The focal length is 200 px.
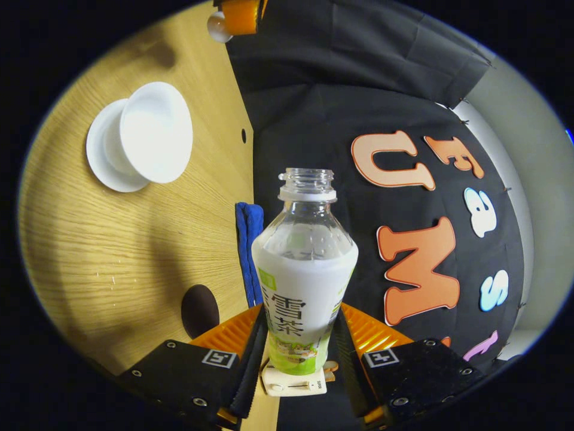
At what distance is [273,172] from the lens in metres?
0.58

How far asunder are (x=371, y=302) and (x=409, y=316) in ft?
0.42

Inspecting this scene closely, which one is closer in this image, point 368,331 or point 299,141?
point 368,331

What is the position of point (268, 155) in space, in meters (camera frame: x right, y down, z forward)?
(-0.061, -0.219, 0.594)

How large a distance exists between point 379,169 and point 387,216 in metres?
0.18

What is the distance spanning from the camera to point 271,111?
61.9 cm

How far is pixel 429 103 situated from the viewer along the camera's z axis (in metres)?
0.66

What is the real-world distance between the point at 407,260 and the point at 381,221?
138 millimetres

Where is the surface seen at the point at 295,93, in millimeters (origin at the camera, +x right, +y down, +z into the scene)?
(23, -555, 627)

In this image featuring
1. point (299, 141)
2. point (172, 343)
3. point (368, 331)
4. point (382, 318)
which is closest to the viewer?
point (172, 343)

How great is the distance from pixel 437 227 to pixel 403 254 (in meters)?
0.16

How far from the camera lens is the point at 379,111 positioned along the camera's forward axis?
60.1 centimetres

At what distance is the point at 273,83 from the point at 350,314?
2.836 ft

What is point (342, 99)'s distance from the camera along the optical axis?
2.025 ft

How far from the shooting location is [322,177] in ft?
0.25

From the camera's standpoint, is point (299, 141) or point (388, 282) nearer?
point (388, 282)

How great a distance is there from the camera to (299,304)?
0.07 meters

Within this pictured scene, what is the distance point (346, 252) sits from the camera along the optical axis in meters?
0.07

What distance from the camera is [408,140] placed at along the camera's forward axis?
55.6cm

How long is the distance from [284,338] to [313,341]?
1.7cm

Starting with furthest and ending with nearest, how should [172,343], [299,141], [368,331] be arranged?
[299,141] → [368,331] → [172,343]

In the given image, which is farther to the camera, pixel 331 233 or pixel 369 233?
pixel 369 233

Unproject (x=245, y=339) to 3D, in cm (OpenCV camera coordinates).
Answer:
(-2.3, 7.3, 7.9)
